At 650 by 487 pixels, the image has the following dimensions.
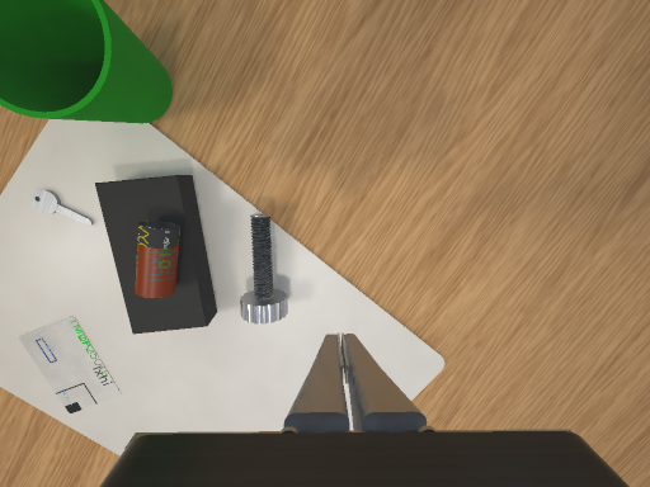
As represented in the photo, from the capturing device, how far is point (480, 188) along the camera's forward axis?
0.881 ft

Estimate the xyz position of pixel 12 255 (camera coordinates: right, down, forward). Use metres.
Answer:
(-0.260, 0.010, 0.263)

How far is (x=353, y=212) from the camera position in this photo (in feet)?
0.882

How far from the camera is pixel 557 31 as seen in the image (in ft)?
0.800

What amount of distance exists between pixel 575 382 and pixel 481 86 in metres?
0.298

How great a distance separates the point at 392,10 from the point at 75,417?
0.448 m

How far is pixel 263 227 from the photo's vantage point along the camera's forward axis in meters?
0.243

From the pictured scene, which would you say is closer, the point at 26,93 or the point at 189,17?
the point at 26,93

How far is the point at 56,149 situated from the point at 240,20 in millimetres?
173

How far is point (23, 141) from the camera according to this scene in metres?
0.247

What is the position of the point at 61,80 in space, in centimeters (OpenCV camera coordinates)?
(-16.6, -10.3, 20.0)

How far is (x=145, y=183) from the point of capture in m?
0.227

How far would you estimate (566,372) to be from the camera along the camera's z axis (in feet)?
1.023

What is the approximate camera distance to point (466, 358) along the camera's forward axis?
30.4 cm

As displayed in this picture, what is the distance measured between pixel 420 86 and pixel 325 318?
0.209 metres

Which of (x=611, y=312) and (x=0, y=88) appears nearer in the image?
(x=0, y=88)

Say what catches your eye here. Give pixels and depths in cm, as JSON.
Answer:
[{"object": "box", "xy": [192, 261], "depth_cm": 24.1}, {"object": "battery", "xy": [156, 259], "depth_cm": 21.4}, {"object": "bolt", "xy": [264, 297], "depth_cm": 25.4}, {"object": "cup", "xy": [71, 60], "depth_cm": 20.6}, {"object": "card", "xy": [70, 364], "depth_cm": 28.6}, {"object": "key", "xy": [55, 206], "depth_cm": 25.2}]
